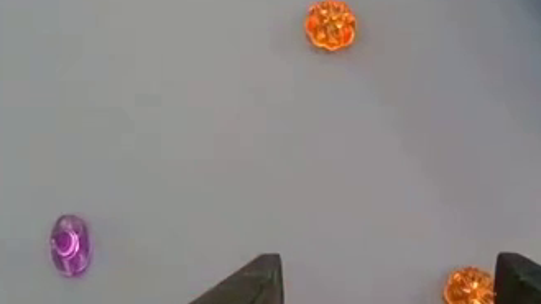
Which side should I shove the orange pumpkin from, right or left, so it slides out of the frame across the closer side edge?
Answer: left
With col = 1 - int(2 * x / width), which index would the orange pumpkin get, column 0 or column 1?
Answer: column 0
